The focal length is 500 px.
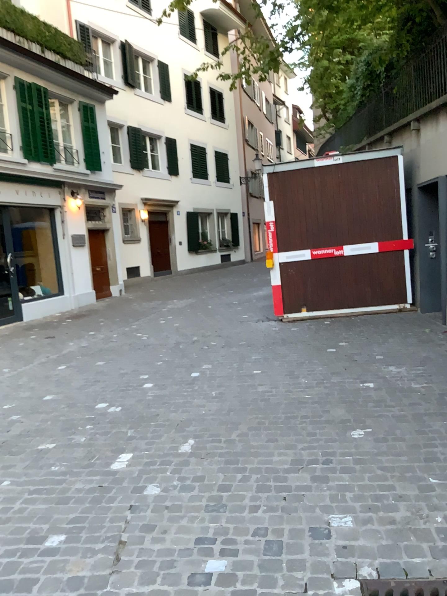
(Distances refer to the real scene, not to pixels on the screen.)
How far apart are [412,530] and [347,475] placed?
549mm

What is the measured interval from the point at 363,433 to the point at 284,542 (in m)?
1.28

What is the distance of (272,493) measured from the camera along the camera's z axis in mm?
2617

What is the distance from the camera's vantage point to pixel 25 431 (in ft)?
13.1

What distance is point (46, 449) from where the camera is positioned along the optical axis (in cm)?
356

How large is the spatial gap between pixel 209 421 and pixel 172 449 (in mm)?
538

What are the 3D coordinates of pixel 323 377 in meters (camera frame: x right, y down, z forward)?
(0.96, 0.81, 4.68)

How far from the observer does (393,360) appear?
4898 millimetres

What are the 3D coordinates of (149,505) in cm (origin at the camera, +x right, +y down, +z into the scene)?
(-39, 113, 262)

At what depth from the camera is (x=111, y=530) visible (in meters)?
2.41

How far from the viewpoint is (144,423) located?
3889 mm

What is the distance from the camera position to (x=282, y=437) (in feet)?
11.0

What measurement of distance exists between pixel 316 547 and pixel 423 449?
115cm

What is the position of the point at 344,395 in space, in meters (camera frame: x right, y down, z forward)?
(1.01, 0.86, 4.09)

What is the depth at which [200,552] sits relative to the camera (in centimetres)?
219

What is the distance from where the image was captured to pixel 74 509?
2.64 meters
